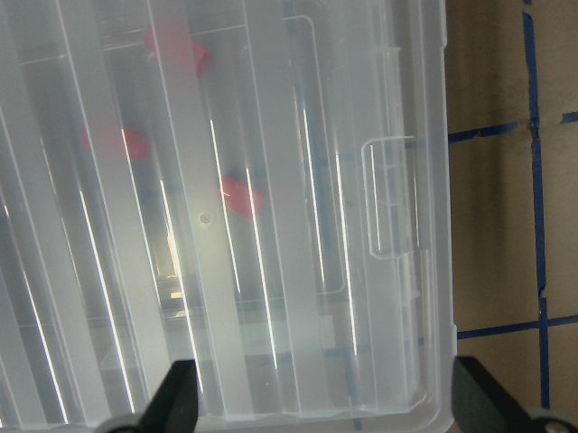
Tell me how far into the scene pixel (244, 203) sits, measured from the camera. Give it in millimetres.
388 mm

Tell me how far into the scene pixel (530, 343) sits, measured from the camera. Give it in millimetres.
506 mm

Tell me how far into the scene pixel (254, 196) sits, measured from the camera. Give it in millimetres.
387 mm

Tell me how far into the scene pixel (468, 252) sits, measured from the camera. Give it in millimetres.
482 mm

